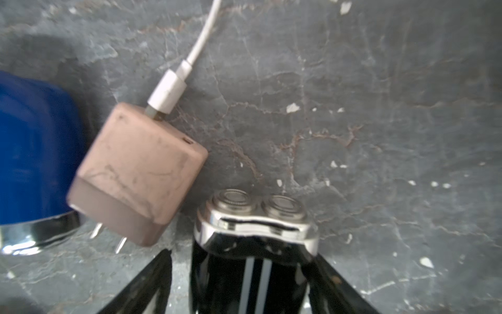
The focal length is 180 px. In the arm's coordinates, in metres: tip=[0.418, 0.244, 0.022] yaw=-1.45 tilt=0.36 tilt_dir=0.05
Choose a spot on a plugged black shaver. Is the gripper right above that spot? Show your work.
Plugged black shaver: pixel (252, 231)
Going straight down, the gripper lands at: (243, 257)
Gap right in the picture ~ 0.003 m
Gap up in the picture ~ 0.026 m
Picture right, in the arm's axes = (cos(yaw), sin(yaw)) = (cos(-1.45), sin(-1.45)) = (0.121, -0.993)
Picture up, in the arm's axes = (-sin(yaw), cos(yaw)) = (0.993, 0.121)
Move = gap right * picture right + gap up * picture up = 0.003 * (0.121, -0.993) + 0.026 * (0.993, 0.121) = (0.026, 0.000) m
Goal = tip + move = (0.418, 0.244) + (0.026, 0.000) = (0.444, 0.244) m
Distance to move = sqrt(0.026**2 + 0.000**2) = 0.026 m
Lined up (within 0.02 m)? 0.026 >= 0.02, so no
